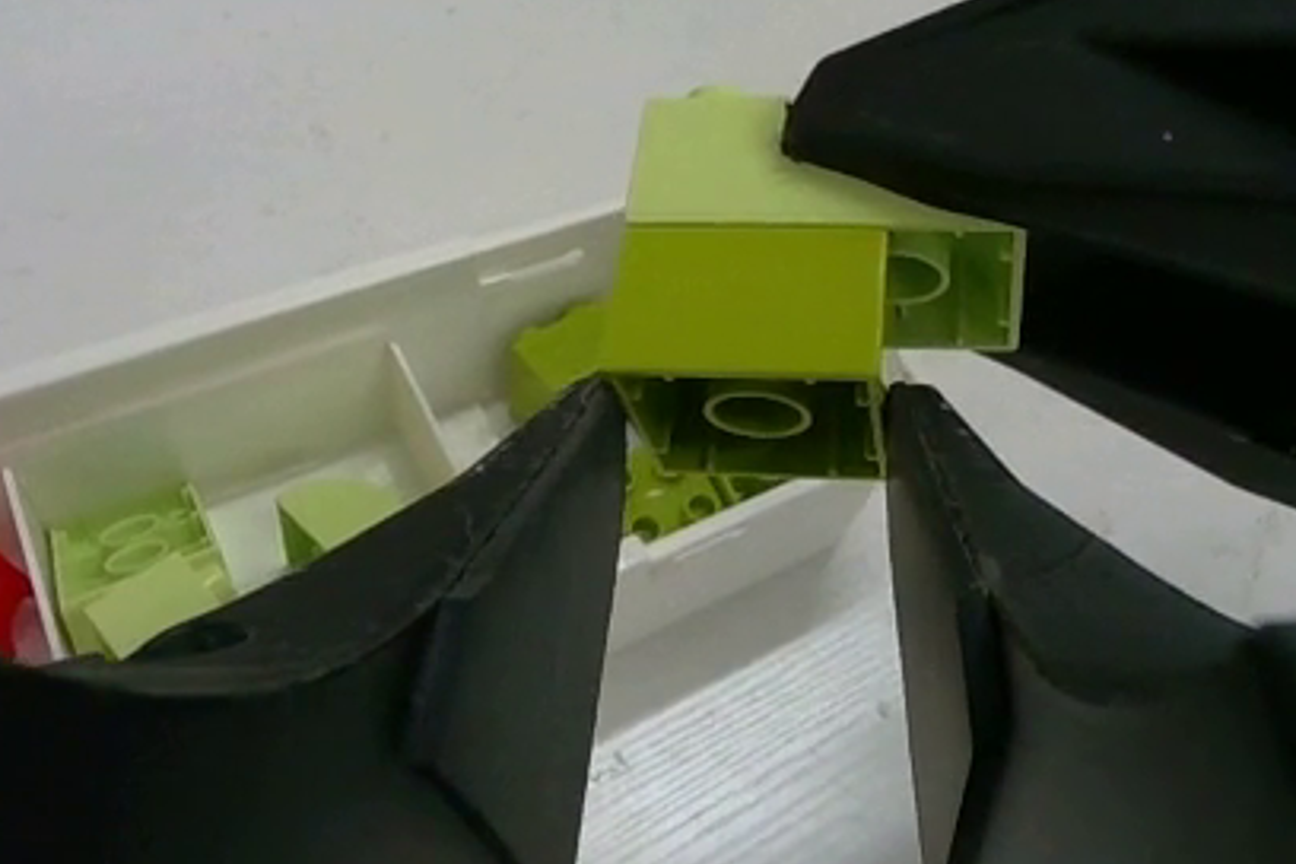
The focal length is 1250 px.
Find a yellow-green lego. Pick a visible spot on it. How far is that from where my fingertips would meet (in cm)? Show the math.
Where the fingertips would meet: at (774, 410), depth: about 14.9 cm
Yellow-green lego: at (106, 551), depth: about 27.5 cm
Ahead = object depth - fingertip depth = 27.5 - 14.9 = 12.6 cm
Right of the fingertips: about -15.4 cm
Down from the fingertips: about 4.5 cm
Straight-line distance = sqrt(ahead^2 + right^2 + down^2) = sqrt(12.6^2 + (-15.4)^2 + 4.5^2) = 20.4 cm
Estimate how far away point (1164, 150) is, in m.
0.134
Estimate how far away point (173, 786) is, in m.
0.048
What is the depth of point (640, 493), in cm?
31.6
